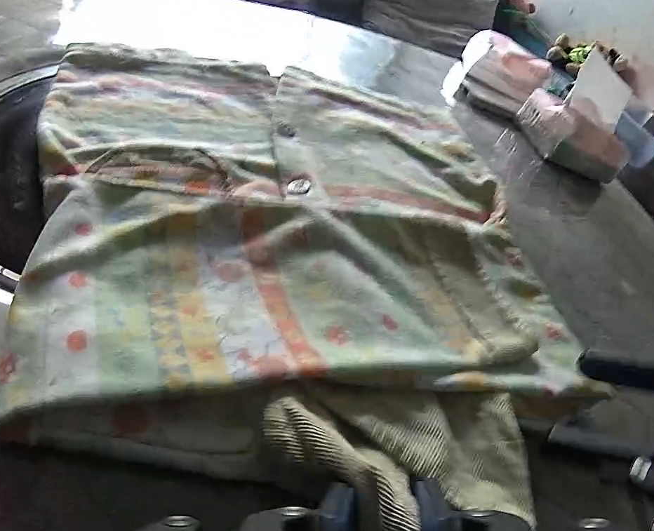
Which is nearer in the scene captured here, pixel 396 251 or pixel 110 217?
pixel 110 217

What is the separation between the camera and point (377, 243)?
0.275 metres

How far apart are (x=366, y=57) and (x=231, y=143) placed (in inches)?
11.38

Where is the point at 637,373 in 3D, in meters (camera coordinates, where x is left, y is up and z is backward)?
(-0.150, -0.048, -0.216)

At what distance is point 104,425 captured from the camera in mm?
154

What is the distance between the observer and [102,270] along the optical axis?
19.6 cm

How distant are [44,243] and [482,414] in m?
0.201

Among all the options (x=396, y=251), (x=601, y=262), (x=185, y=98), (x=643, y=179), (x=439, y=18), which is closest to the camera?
(x=396, y=251)

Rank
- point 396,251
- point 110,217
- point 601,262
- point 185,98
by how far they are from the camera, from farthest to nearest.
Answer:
point 601,262
point 185,98
point 396,251
point 110,217

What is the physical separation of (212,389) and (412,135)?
1.044ft

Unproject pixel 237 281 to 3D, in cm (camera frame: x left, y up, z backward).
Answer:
(3.8, -0.6, -22.1)

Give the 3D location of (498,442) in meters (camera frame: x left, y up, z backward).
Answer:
(-0.071, -0.073, -0.200)

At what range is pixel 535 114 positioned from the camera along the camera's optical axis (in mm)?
558

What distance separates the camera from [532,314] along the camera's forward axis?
0.940 feet

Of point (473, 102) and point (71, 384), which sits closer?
point (71, 384)

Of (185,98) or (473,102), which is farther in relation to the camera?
(473,102)

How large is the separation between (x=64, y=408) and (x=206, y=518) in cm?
5.9

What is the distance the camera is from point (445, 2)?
6.422 feet

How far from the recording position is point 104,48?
1.157 feet

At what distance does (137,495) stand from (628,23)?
2.421 metres

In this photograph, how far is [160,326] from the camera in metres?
0.184

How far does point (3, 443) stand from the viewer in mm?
145

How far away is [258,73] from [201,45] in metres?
0.068
